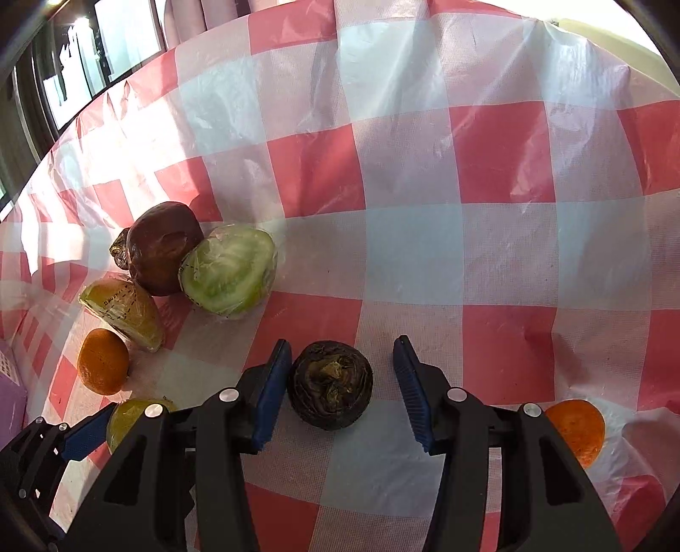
Range to pixel column 206, row 273? Roughly is fine. Write numbers in words.
Answer: One hundred thirty-four millimetres
Range to pixel column 334, row 478? Roughly is fine. Write numbers in words.
Answer: Ninety millimetres
Range to pixel column 507, row 266? Roughly is fine. Write numbers in words.
Answer: One hundred twenty-one millimetres
Range to pixel column 448, row 188? Roughly is fine. Write numbers in words.
Answer: One hundred twenty-nine millimetres
Range to pixel column 225, row 195? Roughly is fine. Write numbers in words.
Answer: One hundred sixty-nine millimetres
